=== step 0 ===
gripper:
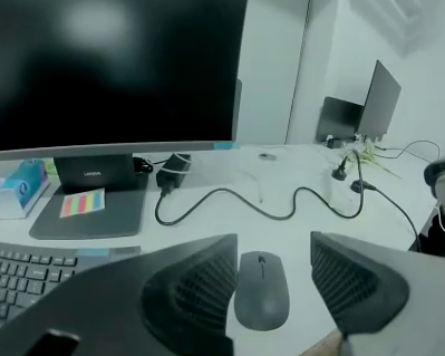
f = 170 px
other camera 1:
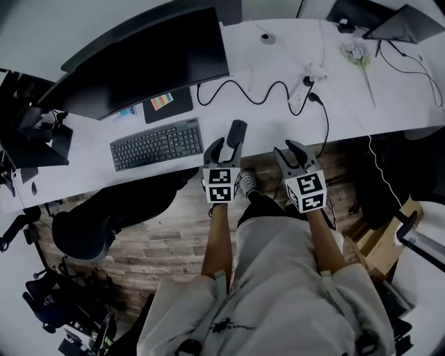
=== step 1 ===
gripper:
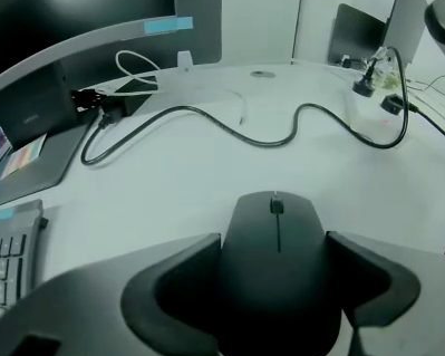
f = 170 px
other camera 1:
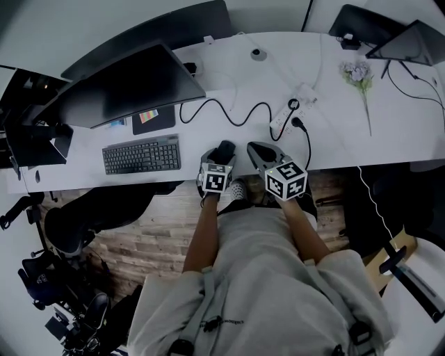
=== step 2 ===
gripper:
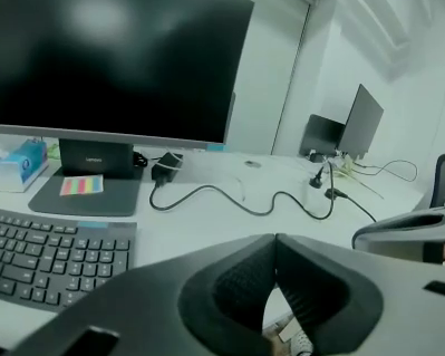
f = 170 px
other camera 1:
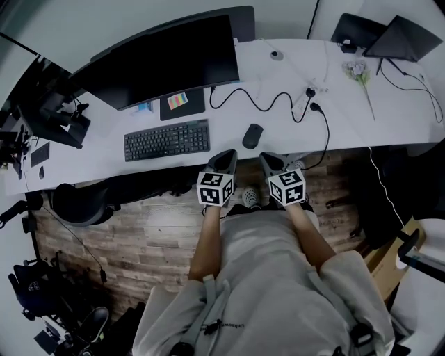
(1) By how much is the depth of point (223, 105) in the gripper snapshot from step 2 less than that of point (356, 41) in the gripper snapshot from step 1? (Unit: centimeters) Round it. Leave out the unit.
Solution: 8
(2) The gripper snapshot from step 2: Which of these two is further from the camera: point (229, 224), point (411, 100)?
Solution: point (411, 100)
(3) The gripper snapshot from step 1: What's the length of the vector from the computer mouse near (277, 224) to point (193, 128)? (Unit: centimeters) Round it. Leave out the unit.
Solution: 16
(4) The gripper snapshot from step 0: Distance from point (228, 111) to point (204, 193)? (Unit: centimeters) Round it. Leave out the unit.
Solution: 19
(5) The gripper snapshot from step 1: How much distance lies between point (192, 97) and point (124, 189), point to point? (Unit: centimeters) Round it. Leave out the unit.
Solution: 20
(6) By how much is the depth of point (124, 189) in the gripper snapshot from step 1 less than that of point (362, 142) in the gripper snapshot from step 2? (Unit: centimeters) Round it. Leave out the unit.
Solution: 67
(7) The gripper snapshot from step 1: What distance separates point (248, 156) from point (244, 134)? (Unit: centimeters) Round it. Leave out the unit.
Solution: 4
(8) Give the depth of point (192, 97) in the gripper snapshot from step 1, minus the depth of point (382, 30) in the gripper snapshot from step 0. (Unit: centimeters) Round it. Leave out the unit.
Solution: -23
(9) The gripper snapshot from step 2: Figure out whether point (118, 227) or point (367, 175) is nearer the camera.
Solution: point (118, 227)
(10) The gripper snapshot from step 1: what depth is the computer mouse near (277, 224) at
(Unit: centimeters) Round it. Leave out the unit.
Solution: 11
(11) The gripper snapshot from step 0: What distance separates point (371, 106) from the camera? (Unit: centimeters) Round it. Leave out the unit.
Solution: 53
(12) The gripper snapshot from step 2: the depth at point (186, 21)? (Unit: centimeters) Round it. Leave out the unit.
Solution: 23
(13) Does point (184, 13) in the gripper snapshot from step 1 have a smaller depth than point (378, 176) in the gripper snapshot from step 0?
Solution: Yes
